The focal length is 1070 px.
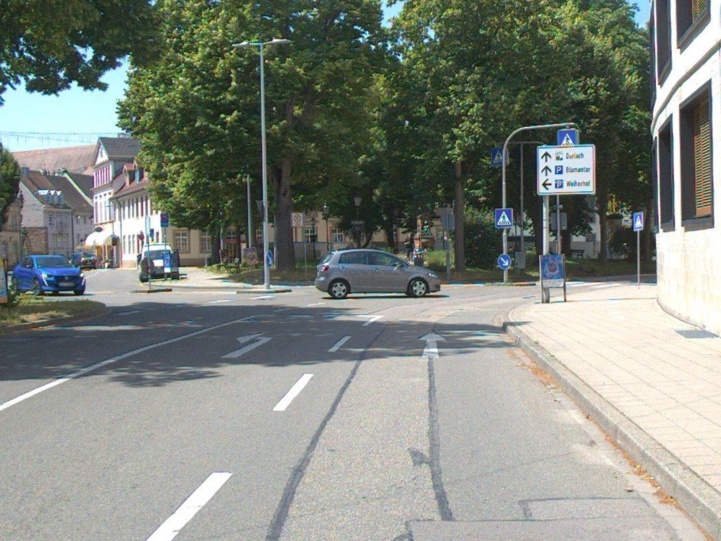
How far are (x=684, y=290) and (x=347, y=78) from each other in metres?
31.8

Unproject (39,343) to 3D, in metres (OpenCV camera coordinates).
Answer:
(-5.16, 1.12, 17.79)

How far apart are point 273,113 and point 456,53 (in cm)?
922

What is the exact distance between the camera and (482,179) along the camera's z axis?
2071 inches

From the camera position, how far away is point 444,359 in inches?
590

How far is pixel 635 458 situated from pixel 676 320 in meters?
12.4

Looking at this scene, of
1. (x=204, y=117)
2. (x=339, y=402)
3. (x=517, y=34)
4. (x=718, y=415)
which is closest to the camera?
(x=718, y=415)

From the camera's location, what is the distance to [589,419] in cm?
943

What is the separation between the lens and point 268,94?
4727 cm

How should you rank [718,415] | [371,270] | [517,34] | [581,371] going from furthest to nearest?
[517,34]
[371,270]
[581,371]
[718,415]

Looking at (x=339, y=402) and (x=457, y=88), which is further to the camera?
(x=457, y=88)

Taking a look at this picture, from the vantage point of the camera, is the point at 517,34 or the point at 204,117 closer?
the point at 204,117

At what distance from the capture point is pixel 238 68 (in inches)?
2046

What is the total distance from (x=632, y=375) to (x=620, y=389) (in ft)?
3.92

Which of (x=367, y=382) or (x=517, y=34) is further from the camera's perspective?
(x=517, y=34)

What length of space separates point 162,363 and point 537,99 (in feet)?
129

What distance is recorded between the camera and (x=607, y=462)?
745 centimetres

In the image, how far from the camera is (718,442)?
7370mm

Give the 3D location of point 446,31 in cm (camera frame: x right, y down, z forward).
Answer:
(384, -1024, 4802)

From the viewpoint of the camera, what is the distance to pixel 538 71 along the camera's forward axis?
51.3 meters

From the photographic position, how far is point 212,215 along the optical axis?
76.8 metres

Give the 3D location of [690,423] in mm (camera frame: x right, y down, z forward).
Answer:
(2582, 1139, 8252)

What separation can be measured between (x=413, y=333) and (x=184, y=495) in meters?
12.8
